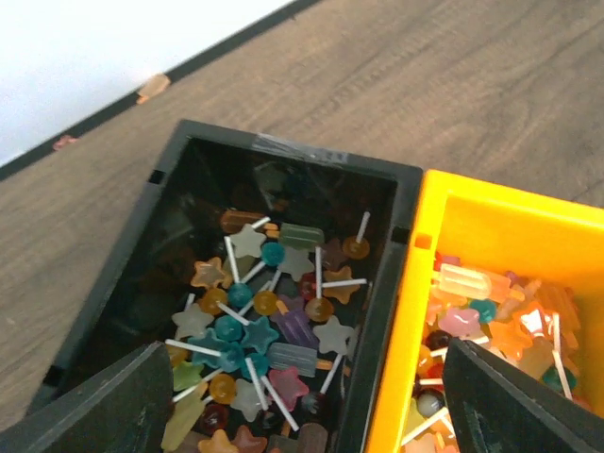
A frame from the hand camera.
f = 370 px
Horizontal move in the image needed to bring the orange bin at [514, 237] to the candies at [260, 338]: left.
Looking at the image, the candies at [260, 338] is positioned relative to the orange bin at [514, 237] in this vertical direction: down.
